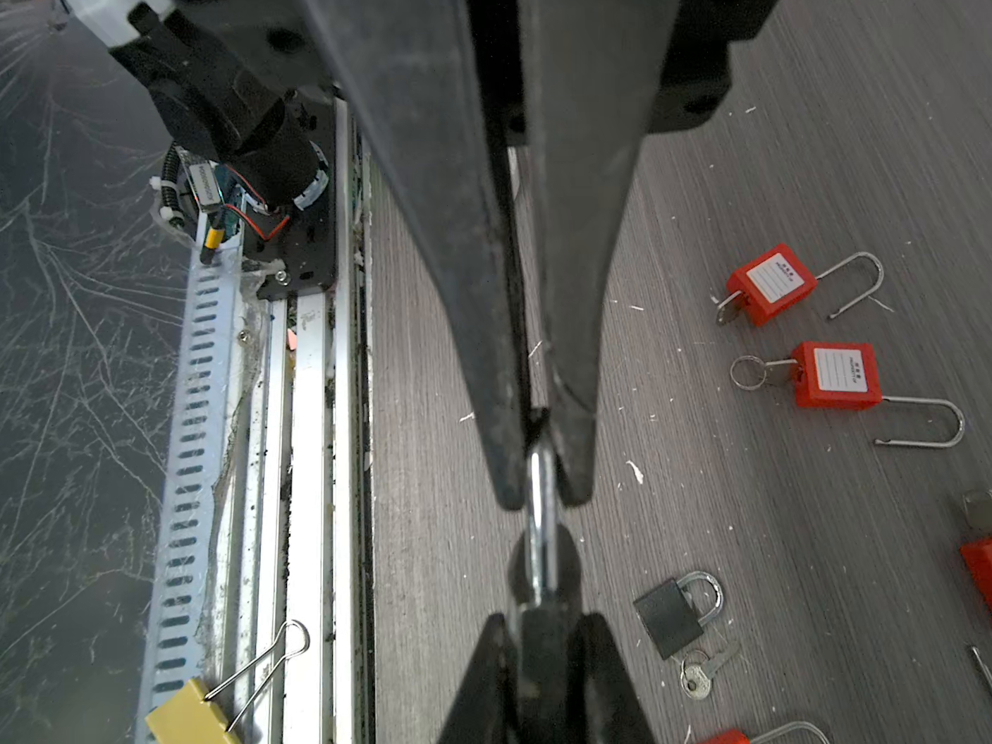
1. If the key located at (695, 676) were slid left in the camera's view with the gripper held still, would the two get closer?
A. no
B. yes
B
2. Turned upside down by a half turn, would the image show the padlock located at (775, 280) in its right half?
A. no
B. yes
A
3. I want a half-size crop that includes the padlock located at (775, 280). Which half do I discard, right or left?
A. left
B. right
A
